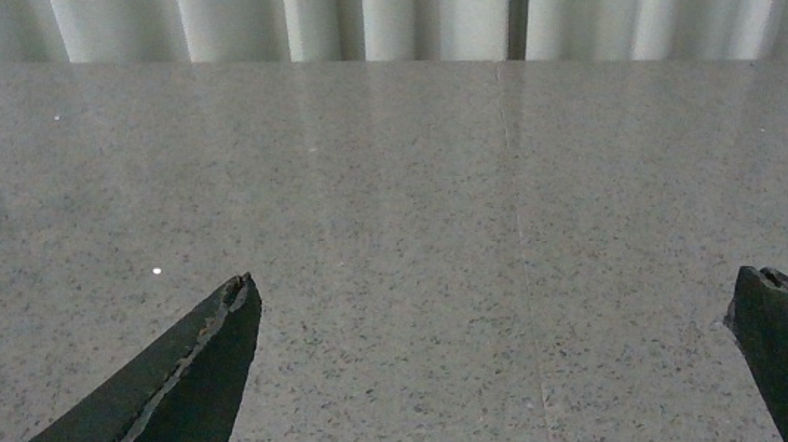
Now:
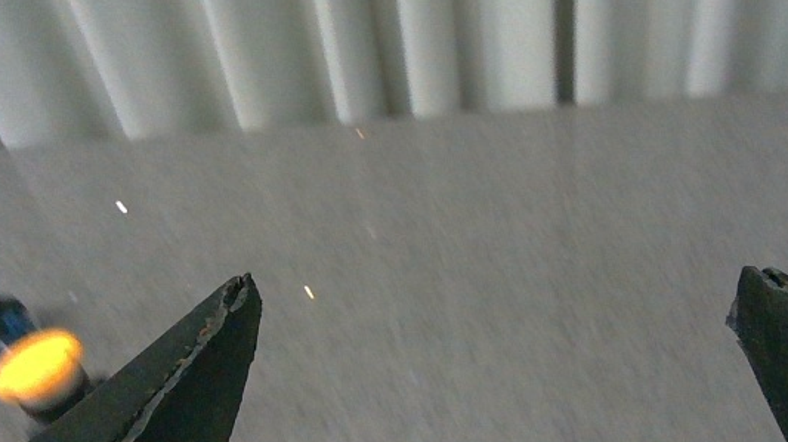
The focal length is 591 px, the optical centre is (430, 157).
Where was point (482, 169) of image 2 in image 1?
[429, 105]
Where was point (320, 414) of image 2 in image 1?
hidden
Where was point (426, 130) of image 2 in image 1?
[377, 70]
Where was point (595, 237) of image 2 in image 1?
[532, 163]
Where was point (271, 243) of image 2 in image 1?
[209, 153]
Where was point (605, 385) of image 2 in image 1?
[528, 279]
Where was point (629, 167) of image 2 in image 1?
[570, 111]
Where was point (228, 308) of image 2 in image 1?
on the gripper
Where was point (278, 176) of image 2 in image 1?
[224, 100]
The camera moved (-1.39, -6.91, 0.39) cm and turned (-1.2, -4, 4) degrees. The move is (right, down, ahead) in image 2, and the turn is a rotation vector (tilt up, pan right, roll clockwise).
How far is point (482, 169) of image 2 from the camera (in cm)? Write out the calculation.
In image 1: (429, 105)
Lens distortion: small
With the camera's turn undone = (429, 105) rotated by (1.2, 4, -4) degrees = (466, 91)
Parallax in y = 91 - 169 = -78 px
Pixels from centre = 91 - 157 = -66 px
Depth = (focal length × move down - pixels from centre × move ahead) / parallax = (591 × (-6.91) - (-66) × 0.39) / (-78) = (-4083.81 - (-25.74)) / (-78) = -4058.07 / (-78) = 52.0 cm
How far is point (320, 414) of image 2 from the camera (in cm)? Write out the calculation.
In image 1: hidden, so can't triangulate
Estimated depth ≈ 32.7 cm
